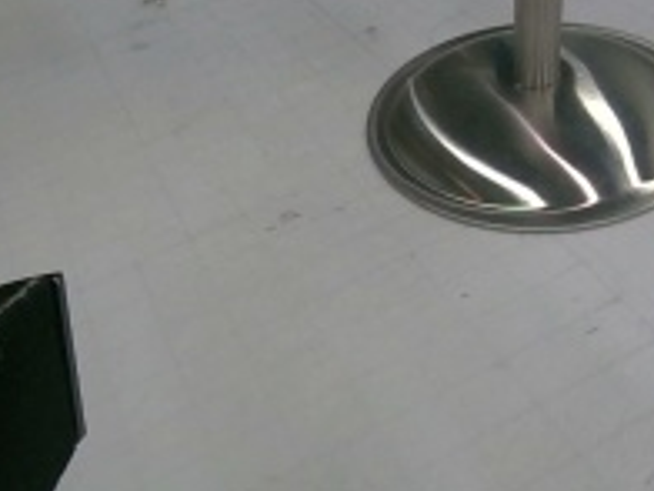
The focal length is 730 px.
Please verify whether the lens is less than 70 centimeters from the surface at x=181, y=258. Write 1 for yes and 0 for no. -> 1
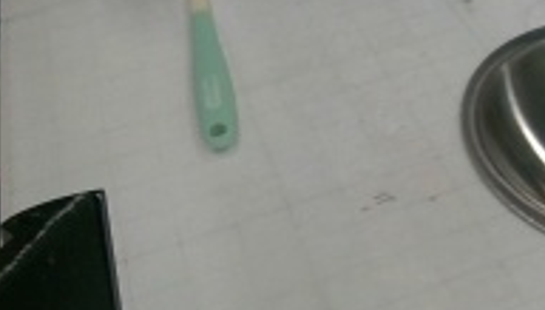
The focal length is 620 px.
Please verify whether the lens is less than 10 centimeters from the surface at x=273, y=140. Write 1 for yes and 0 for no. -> 0
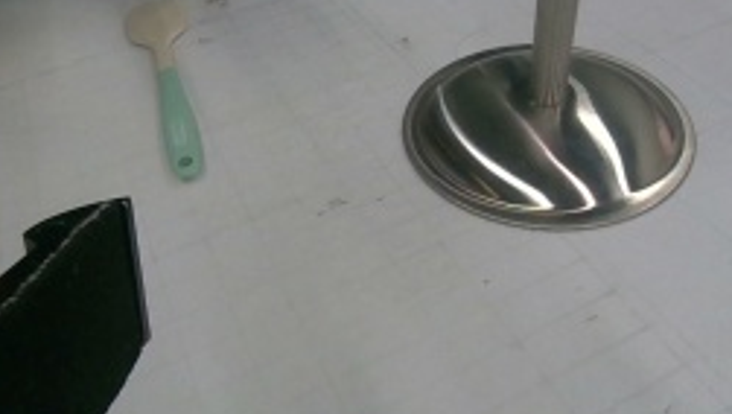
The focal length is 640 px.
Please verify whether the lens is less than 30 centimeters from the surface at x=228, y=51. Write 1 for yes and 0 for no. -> 0
